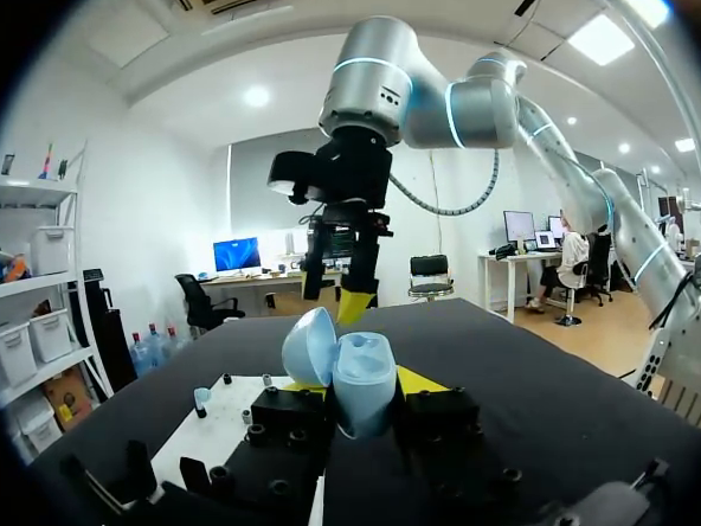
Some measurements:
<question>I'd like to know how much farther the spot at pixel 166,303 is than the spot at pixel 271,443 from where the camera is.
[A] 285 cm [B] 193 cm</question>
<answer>B</answer>
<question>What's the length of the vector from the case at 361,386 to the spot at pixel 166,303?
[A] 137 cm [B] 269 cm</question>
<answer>B</answer>
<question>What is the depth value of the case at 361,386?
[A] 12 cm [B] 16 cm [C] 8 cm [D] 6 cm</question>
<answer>C</answer>
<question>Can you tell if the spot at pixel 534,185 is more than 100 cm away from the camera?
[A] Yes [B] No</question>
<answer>A</answer>
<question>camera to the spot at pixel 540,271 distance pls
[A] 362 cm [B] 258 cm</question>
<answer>B</answer>
